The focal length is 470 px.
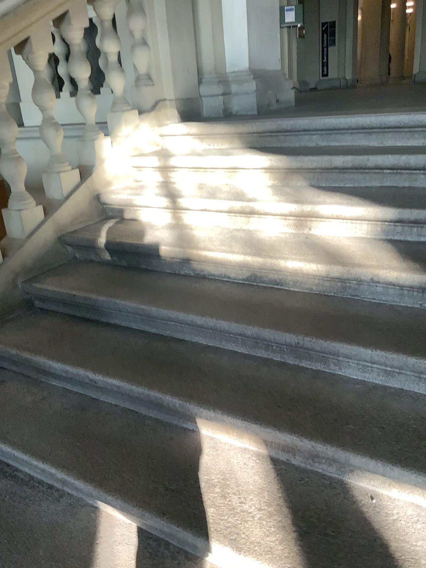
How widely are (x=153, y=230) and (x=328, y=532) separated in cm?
156

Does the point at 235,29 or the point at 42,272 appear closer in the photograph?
the point at 42,272

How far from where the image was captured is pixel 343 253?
188 centimetres

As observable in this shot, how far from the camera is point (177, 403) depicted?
1.56m

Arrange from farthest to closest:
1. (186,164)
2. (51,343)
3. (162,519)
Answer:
(186,164) → (51,343) → (162,519)

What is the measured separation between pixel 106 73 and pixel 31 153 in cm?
70

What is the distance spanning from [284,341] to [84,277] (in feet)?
3.53

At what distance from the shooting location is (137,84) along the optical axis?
9.47 ft

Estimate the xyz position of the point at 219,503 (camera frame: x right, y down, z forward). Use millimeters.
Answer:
(21, 619, 1296)

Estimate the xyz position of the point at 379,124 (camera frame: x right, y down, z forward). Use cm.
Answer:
(84, -77, 238)

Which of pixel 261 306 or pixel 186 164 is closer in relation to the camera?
pixel 261 306

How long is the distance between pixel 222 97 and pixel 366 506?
8.96 ft

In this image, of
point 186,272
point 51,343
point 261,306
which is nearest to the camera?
point 261,306

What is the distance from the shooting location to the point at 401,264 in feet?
5.71

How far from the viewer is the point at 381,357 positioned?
1.43 m

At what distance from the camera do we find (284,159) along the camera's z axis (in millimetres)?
2457

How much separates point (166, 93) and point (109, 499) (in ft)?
8.02

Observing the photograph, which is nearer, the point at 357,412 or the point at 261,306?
the point at 357,412

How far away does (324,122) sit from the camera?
2516 mm

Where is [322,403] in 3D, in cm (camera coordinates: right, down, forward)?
(34, 39, 145)

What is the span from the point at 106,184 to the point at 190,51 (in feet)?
3.63

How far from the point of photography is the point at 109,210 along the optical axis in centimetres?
258

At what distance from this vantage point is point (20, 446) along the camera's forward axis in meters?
1.60
